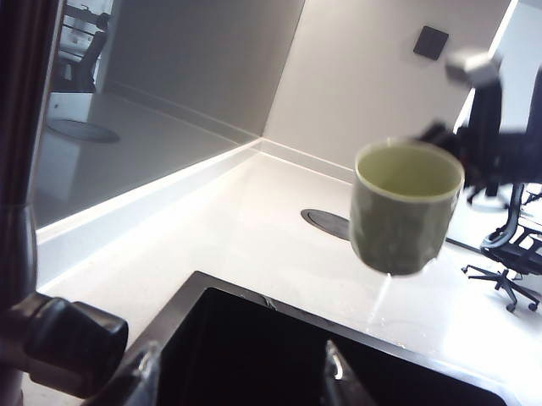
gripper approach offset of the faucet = 6 cm
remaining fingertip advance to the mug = 27 cm
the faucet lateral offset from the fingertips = Left 10 cm
